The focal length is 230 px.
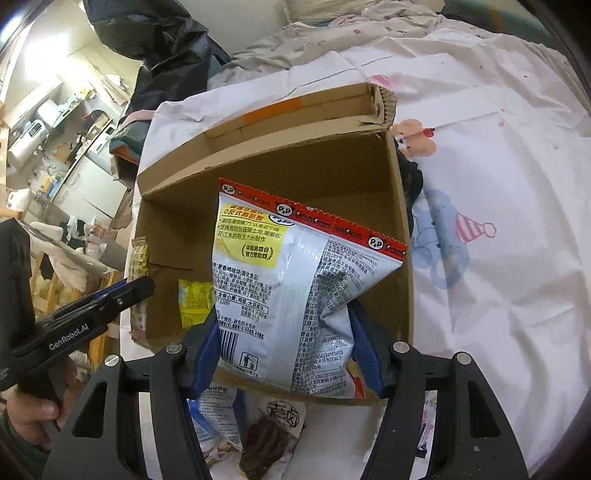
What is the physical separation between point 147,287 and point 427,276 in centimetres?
26.6

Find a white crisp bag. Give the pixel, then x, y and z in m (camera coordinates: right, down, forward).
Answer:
[281, 288], at (-0.002, 0.017, 0.091)

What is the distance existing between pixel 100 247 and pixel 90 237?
439mm

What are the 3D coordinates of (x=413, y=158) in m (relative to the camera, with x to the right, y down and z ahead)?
(0.176, -0.121, 0.264)

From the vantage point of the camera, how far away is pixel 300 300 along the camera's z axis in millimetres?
90

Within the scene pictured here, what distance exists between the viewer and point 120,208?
2132mm

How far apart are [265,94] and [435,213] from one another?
0.553m

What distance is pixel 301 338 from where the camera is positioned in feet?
0.294

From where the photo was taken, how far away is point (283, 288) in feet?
0.299

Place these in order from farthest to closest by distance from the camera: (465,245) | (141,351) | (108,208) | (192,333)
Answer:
(108,208) → (141,351) → (465,245) → (192,333)

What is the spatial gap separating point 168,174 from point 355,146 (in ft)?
0.851

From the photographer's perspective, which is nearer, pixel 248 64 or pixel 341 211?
pixel 341 211

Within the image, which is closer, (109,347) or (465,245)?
(465,245)

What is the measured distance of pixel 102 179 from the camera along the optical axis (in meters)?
1.912

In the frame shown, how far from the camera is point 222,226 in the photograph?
101 mm

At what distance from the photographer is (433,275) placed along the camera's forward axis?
7.78 inches

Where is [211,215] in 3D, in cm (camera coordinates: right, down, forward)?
(-10.8, -4.4, 31.3)

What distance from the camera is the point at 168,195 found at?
0.238m
